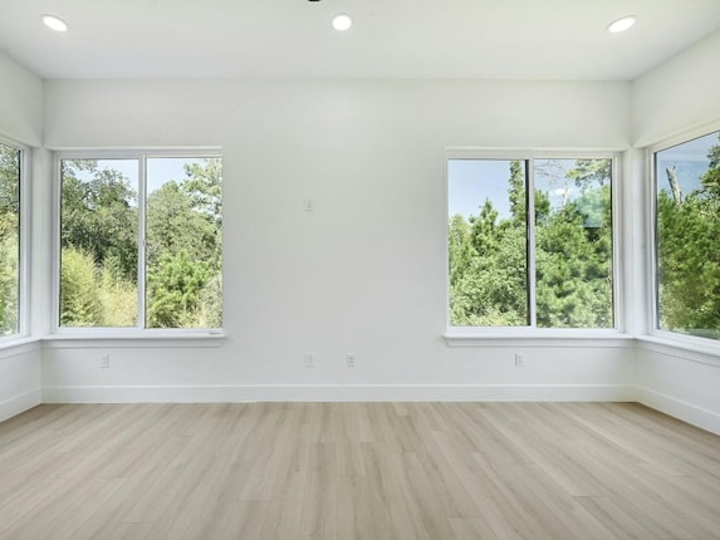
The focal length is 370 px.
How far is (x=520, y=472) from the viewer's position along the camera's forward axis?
221 centimetres

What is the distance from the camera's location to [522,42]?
9.51ft

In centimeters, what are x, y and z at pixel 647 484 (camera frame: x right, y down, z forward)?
(158, 118, 213)

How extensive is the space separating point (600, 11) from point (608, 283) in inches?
89.2

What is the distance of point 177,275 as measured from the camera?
342cm

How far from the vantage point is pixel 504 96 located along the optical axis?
351cm

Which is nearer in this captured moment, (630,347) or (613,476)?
(613,476)

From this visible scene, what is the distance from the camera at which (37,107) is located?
3.22 meters

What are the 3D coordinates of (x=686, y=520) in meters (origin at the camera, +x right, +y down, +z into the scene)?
(1.53, 1.18, 1.82)

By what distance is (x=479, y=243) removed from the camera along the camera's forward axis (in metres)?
3.58

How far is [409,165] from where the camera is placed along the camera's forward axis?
11.3 ft

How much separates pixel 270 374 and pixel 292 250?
1139mm

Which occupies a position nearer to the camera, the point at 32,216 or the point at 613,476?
the point at 613,476

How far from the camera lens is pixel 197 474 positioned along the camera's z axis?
2127 mm

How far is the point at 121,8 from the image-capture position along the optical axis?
2411 mm

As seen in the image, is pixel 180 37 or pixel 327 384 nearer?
pixel 180 37

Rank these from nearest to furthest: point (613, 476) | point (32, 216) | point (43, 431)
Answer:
1. point (613, 476)
2. point (43, 431)
3. point (32, 216)

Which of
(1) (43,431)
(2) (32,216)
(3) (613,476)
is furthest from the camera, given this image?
(2) (32,216)

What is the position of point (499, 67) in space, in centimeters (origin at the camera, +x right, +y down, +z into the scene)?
(119, -174, 326)

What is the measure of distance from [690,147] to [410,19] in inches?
99.8

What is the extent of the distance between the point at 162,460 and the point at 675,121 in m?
4.58

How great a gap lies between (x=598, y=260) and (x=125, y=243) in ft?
14.6

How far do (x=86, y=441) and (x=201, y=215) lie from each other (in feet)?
6.47
